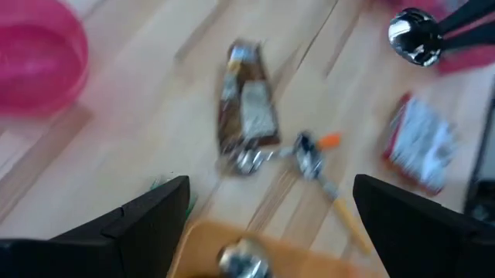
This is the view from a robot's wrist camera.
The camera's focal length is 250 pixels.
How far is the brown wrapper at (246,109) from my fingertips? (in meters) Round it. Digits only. 0.19
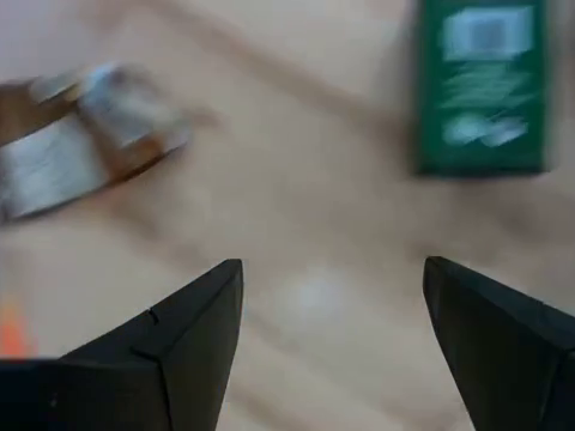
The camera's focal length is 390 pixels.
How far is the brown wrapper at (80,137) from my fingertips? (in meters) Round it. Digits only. 0.16
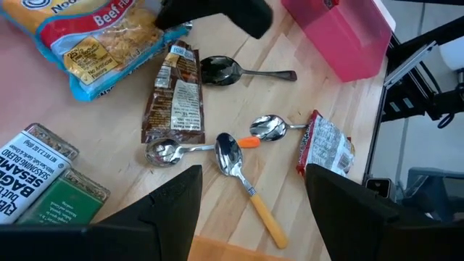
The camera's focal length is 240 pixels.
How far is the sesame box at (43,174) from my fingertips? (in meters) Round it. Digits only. 0.18
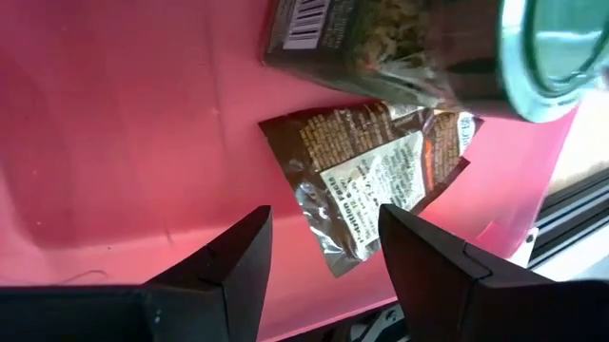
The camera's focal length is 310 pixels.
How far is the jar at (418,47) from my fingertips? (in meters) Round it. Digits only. 0.06
